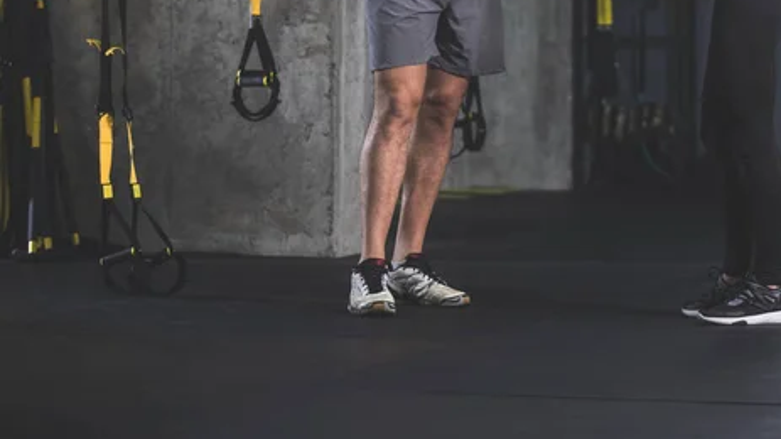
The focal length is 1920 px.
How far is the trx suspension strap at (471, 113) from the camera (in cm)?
784.4
